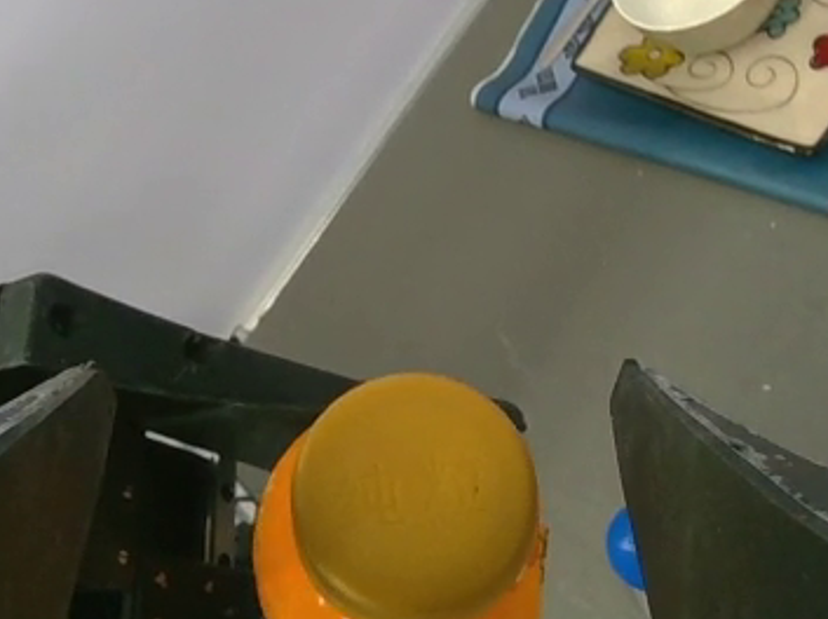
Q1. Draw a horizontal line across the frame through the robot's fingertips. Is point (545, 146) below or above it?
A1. Above.

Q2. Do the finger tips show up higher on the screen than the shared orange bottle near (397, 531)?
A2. Yes.

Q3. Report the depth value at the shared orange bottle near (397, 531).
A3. 13.9 cm.

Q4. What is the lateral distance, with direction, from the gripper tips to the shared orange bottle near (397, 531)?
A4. Right: 0.6 cm.

